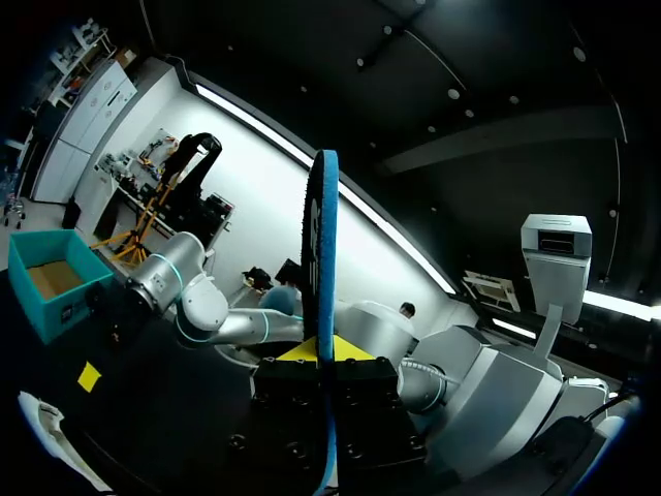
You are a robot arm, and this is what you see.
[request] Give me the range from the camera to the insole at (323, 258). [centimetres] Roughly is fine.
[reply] 9 cm
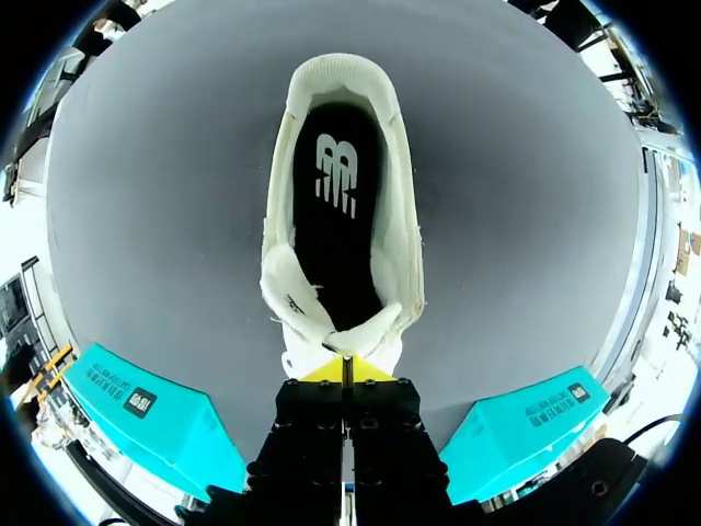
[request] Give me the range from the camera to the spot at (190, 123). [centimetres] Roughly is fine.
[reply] 16 cm
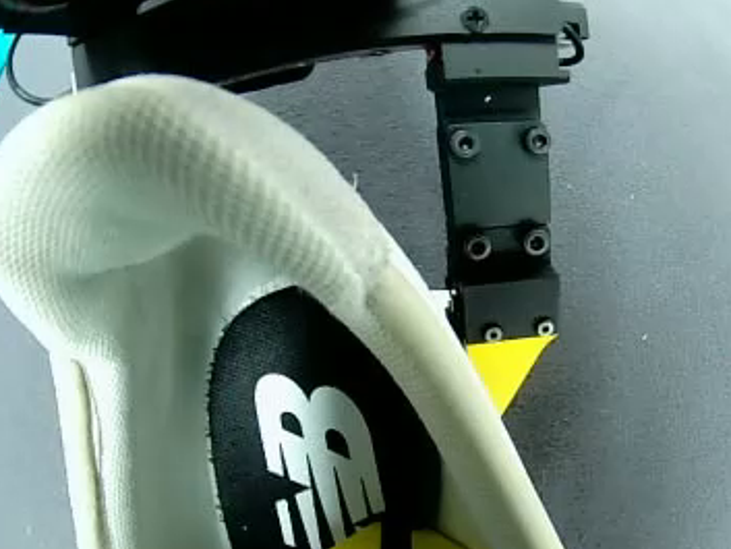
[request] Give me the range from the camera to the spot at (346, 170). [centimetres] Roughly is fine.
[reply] 17 cm
